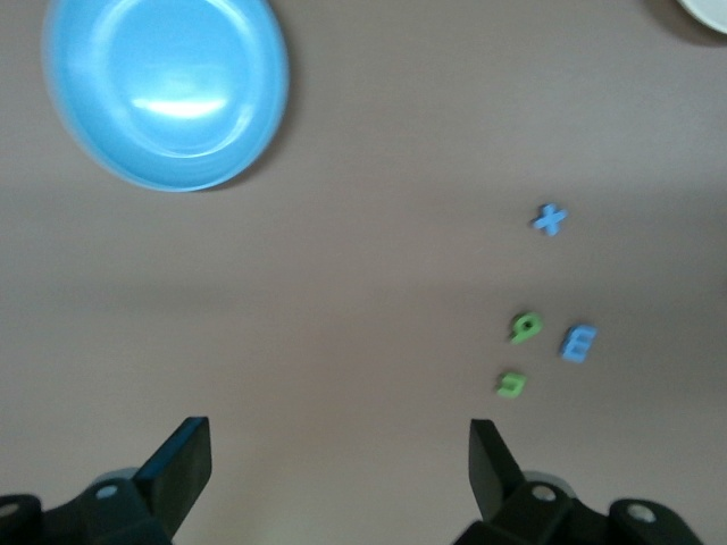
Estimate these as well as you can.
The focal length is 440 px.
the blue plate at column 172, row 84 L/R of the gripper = Left
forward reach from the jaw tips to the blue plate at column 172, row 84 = 24.6 cm
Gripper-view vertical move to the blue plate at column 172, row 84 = Up
